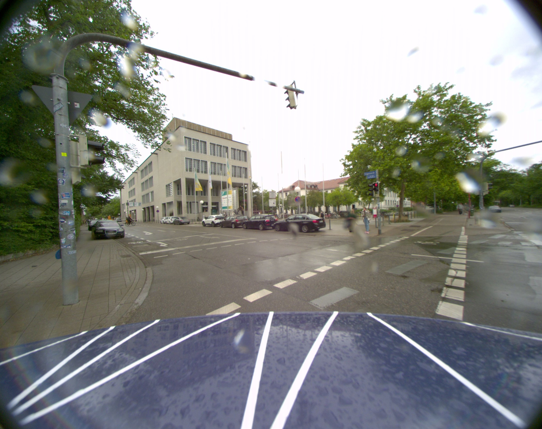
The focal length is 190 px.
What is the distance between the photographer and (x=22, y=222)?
818 cm

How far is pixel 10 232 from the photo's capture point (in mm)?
7569

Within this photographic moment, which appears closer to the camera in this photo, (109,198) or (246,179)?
(246,179)

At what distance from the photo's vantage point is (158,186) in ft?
163

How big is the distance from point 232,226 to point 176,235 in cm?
662

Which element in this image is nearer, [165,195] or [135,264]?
[135,264]

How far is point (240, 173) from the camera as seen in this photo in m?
47.3

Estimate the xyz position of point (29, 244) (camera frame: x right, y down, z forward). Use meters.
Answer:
(-10.50, 1.21, 8.24)

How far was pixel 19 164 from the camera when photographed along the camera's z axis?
29.5 ft

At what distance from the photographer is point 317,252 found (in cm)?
751

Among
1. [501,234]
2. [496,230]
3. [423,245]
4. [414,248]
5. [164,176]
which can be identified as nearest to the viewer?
[414,248]

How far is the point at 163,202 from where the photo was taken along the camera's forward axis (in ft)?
154

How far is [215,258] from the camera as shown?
7.52 meters

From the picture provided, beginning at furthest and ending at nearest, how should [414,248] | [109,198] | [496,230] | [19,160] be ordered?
[109,198], [496,230], [19,160], [414,248]

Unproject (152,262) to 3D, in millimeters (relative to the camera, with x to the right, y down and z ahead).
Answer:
(-4677, 1792, 7458)

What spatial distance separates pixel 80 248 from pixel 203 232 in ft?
26.7

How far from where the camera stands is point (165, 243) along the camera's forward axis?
39.3 ft

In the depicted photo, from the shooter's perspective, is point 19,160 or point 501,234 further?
point 501,234

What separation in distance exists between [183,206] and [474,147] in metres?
49.2

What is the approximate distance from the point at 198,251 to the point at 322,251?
18.8 ft

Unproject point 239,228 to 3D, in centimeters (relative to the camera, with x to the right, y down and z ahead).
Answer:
(-358, 135, 2123)

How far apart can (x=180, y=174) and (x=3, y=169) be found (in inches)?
1215

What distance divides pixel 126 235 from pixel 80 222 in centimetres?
368
